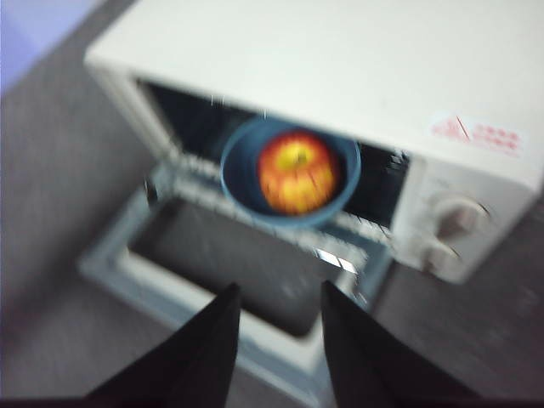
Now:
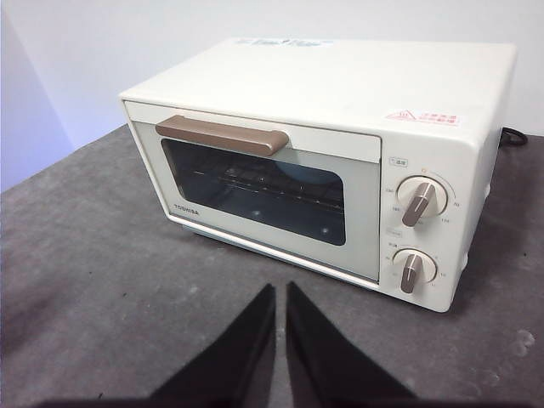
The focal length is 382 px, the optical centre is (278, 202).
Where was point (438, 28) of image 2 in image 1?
out of view
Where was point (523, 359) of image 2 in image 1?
[523, 318]
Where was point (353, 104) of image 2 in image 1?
[388, 98]
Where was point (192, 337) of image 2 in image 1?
hidden
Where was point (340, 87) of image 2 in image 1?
[369, 60]
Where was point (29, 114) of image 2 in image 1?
out of view
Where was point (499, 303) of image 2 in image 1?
[506, 258]
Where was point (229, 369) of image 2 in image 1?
on the gripper
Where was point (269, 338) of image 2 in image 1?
on the gripper
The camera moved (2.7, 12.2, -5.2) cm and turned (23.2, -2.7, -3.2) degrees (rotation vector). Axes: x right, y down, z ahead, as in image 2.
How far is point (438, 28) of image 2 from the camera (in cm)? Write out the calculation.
Same point in image 1: out of view, so can't triangulate
Depth ≈ 58.7 cm
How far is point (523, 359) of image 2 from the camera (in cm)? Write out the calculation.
Same point in image 1: (523, 318)
Lens distortion: small
Without the rotation = (523, 318) rotated by (-23.2, 2.7, 3.2) degrees = (606, 554)
Shift in y = 554 − 359 = 195 px
Pixels from centre = 554 − 202 = 352 px
Depth = (focal length × move down − pixels from centre × move ahead) / shift = (382 × 12.2 − 352 × (-5.2)) / 195 = (4660.4 − (-1830.4)) / 195 = 6490.8 / 195 = 33.3 cm
